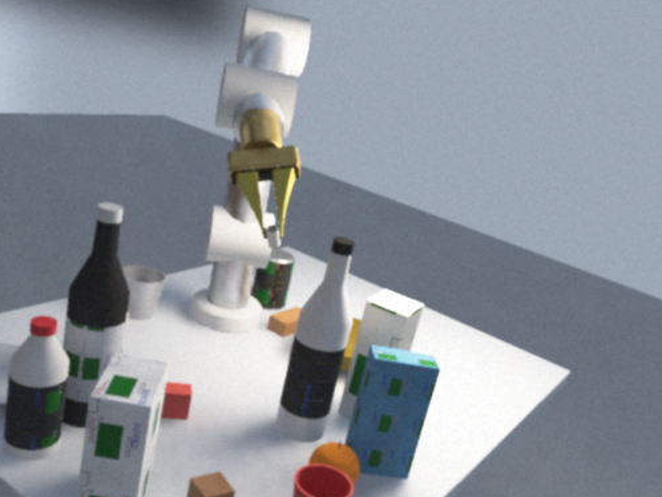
measured depth of the block at (283, 322): 136.0 cm
measured depth of the point at (19, 445): 88.1 cm
measured depth of the point at (48, 419): 88.2 cm
measured depth of the point at (83, 409): 96.4 cm
measured depth of the point at (574, 496): 241.3 cm
measured depth of the point at (149, 483): 89.8 cm
the point at (72, 289) camera depth: 92.8 cm
the point at (263, 436) depth value: 104.7 cm
